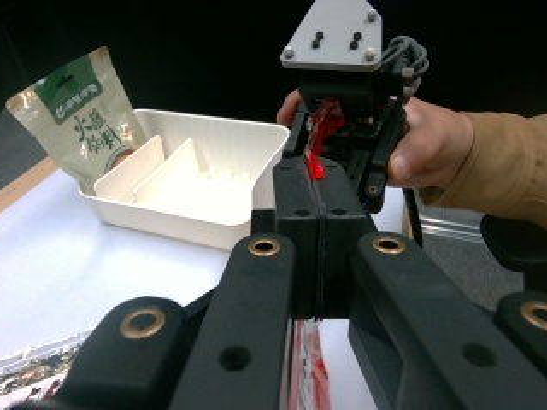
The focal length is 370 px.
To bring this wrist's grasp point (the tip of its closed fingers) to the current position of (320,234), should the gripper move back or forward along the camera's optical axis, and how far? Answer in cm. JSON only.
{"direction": "back", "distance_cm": 1.8}

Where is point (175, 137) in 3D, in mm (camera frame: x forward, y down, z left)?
(502, -91, 132)

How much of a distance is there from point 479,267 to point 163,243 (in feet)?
4.018

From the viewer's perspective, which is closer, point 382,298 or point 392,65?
point 382,298

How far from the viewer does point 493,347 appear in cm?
5.1

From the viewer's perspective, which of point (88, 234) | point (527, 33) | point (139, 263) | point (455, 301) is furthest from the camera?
point (527, 33)

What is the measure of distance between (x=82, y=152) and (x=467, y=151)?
397 millimetres

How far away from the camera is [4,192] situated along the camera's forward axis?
1.805ft

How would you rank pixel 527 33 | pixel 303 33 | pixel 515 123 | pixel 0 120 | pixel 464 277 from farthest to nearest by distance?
1. pixel 0 120
2. pixel 464 277
3. pixel 527 33
4. pixel 515 123
5. pixel 303 33

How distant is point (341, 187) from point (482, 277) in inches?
54.00

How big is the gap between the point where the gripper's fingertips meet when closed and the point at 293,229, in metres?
0.022

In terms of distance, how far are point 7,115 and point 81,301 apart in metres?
2.460

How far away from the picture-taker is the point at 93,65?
42.0 cm

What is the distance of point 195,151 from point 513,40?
645 mm

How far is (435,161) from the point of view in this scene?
273mm

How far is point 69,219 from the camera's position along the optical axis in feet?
1.562

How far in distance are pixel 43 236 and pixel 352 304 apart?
0.470 meters

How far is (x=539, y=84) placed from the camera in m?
0.721

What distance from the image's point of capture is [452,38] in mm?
721

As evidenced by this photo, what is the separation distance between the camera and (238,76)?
0.944 meters

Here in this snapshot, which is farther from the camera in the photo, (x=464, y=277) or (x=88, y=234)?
(x=464, y=277)

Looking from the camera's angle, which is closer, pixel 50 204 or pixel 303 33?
pixel 303 33

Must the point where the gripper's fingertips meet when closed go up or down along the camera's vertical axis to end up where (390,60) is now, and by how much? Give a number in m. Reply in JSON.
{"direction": "up", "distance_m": 0.084}

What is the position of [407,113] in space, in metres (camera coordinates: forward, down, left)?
(0.256, -0.064, -0.093)

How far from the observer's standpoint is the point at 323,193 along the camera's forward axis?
0.100 m

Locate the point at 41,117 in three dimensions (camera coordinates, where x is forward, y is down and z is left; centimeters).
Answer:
(37.9, -8.9, 23.4)

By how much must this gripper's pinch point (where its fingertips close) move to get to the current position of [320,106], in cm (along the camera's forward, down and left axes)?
(12.7, -5.8, -2.3)
